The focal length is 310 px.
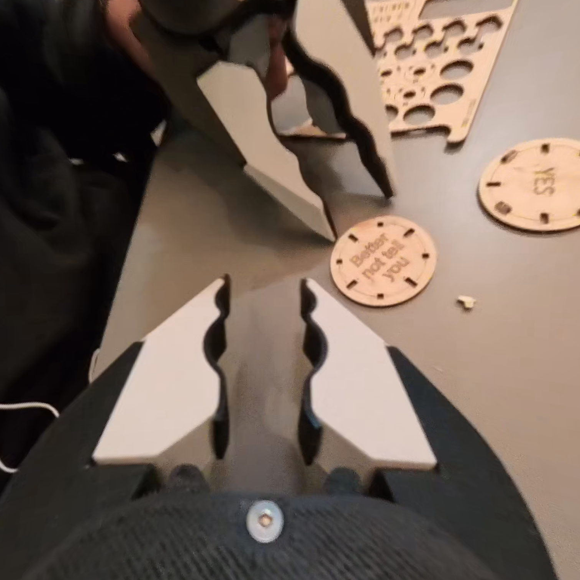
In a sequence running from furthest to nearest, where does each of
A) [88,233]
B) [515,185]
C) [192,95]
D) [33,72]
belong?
[33,72]
[88,233]
[515,185]
[192,95]

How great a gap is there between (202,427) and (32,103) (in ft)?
1.06

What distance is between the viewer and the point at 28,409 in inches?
7.28

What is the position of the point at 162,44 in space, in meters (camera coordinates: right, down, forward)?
(-0.056, -0.105, 0.137)

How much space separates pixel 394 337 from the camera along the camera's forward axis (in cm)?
15.6

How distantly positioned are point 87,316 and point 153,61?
16.3 cm

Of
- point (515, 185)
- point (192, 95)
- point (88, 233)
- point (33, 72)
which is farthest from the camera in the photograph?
point (33, 72)

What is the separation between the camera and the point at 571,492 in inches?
4.55

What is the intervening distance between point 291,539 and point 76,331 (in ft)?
0.71

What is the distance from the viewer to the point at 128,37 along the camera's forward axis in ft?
0.63

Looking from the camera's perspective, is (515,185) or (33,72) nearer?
(515,185)

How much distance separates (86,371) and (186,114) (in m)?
0.18

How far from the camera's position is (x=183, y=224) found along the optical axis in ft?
0.76

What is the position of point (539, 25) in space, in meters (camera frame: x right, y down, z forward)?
(0.146, -0.155, 0.206)

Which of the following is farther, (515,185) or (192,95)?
(515,185)

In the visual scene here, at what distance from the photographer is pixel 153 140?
31.8 cm

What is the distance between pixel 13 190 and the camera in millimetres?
196

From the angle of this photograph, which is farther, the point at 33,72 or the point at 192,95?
the point at 33,72

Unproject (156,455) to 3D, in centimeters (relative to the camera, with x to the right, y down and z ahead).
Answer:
(-2.7, 3.4, 5.9)

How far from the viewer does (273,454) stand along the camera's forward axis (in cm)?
14.8

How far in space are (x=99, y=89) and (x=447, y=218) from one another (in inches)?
10.77

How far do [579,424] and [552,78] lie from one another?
0.18m

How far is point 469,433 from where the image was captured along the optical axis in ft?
0.23
